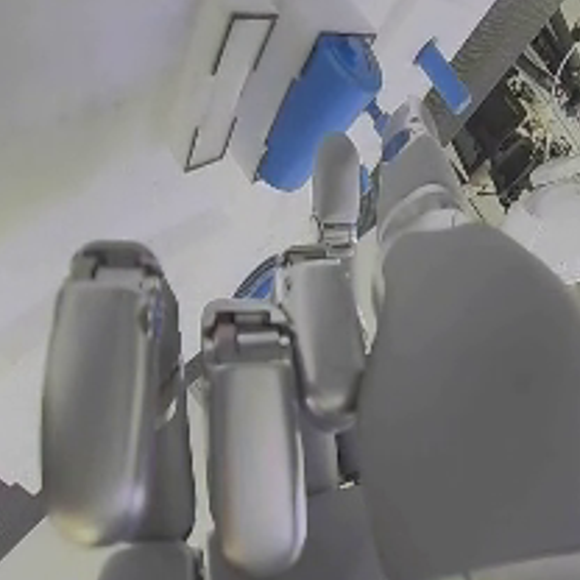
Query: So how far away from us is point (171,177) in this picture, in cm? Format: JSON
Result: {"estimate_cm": 15.2}
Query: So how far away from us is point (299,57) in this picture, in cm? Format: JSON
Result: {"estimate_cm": 11.8}
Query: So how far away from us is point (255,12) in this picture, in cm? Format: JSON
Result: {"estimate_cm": 9.6}
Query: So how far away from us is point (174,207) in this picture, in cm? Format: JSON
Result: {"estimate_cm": 17.2}
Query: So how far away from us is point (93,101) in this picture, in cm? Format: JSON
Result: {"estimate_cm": 9.6}
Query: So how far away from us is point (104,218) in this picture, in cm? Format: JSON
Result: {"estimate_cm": 13.9}
